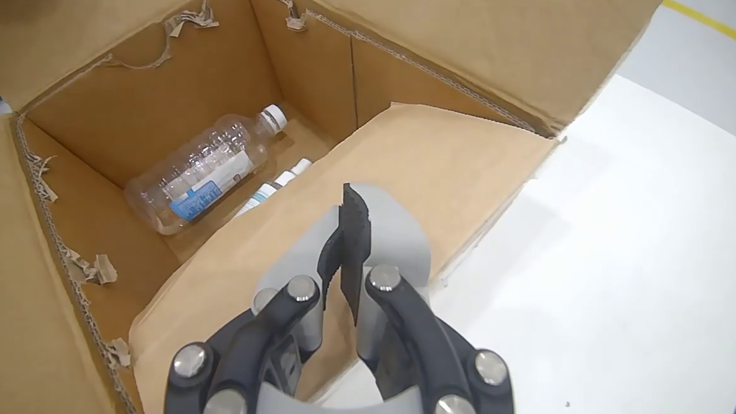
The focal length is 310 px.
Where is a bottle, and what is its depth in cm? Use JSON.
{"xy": [185, 183], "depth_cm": 30.3}
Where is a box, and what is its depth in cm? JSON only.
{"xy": [498, 4], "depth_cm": 16.2}
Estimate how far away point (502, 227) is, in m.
0.301
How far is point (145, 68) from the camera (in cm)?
26.9
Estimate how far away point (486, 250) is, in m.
0.293
